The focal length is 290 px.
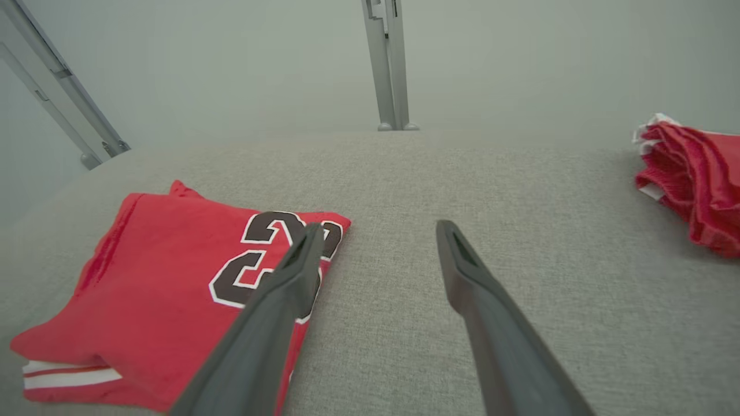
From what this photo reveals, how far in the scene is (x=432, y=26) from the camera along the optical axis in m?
0.553

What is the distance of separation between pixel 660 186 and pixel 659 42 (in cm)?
45.8

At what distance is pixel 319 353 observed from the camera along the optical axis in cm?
18.6

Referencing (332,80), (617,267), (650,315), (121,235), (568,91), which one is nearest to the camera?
(650,315)

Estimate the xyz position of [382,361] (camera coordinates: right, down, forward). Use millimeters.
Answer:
(9, 96, 176)

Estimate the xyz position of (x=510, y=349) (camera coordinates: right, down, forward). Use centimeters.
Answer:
(3.2, 3.2, 6.3)

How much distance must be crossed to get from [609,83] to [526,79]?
0.151 metres

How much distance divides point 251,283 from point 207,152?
345 mm

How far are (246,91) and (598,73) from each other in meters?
0.810

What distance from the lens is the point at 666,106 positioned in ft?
1.716

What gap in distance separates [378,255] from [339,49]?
0.570m

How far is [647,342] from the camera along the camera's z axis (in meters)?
0.158

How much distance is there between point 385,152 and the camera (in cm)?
36.0

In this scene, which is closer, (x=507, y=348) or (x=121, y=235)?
(x=507, y=348)

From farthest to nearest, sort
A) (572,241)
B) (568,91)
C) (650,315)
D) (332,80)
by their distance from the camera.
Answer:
(332,80)
(568,91)
(572,241)
(650,315)

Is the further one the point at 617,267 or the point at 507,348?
the point at 617,267

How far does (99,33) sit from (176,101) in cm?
25.7

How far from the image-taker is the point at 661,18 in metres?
0.443

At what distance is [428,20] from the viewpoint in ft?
1.794

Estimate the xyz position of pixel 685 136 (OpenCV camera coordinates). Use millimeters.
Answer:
(244, -55, 206)

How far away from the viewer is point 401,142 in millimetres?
380

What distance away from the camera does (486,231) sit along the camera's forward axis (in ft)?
0.771

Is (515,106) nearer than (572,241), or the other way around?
(572,241)
